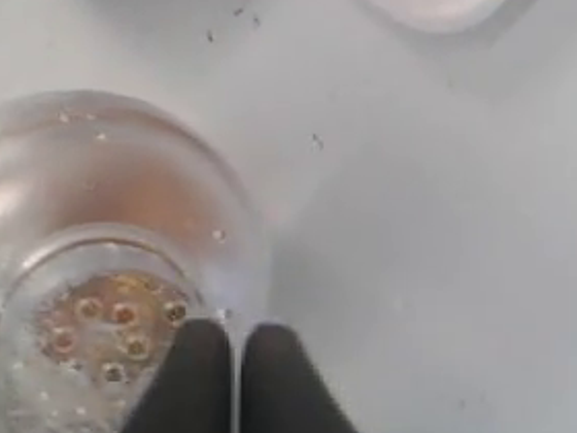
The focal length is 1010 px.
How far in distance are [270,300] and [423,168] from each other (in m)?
0.076

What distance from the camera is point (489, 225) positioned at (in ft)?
1.251

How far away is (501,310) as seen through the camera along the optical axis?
0.380 metres

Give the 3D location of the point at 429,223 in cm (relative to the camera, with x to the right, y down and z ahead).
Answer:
(5.2, 0.2, 38.3)

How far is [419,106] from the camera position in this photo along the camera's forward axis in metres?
0.385

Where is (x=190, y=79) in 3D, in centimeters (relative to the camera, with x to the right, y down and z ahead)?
(-3.8, -5.4, 39.3)

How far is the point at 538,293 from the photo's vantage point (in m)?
0.379

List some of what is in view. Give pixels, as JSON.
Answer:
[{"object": "measuring cup", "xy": [71, 285]}]

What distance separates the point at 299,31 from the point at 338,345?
0.394ft

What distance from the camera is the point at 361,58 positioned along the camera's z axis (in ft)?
1.273

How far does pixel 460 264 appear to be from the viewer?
381 millimetres

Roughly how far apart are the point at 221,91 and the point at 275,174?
0.126ft

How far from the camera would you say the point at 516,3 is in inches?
15.15

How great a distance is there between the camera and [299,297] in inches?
15.15
